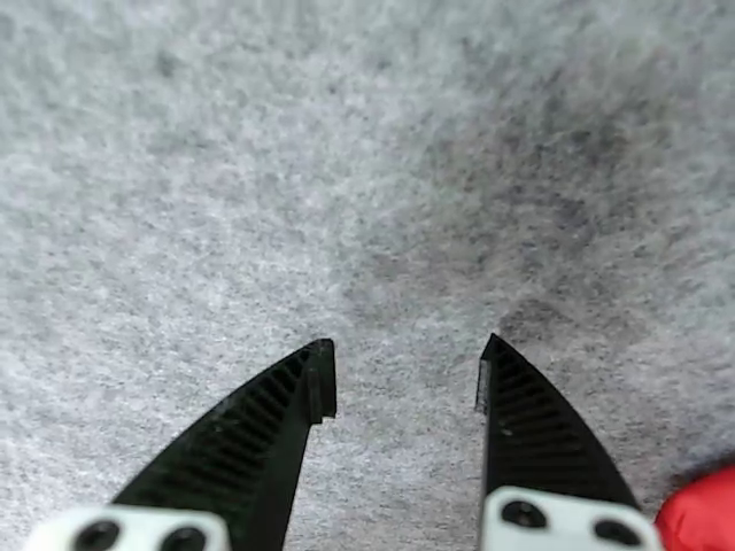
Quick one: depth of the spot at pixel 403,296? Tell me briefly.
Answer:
12.0 cm or so.
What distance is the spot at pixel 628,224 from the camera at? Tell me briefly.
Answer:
10.2 cm.
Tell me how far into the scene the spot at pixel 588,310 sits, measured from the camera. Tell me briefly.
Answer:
11.7 cm.
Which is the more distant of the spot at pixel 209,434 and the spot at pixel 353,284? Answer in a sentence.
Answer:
The spot at pixel 353,284 is further.
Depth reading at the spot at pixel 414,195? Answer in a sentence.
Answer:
Its depth is about 10.2 cm.
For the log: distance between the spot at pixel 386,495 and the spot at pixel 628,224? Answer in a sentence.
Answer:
The distance is about 13.0 cm.
